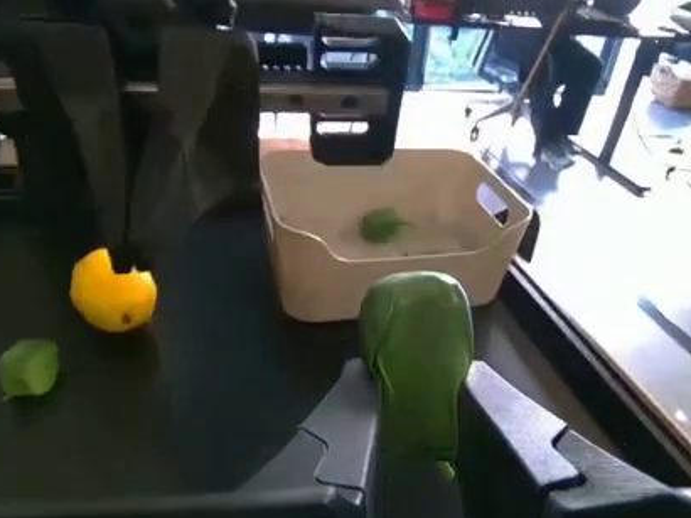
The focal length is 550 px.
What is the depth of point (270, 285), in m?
0.44
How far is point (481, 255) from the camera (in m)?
0.41
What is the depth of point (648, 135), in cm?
345.8
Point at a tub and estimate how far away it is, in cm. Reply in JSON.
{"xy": [393, 233], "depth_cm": 50.0}
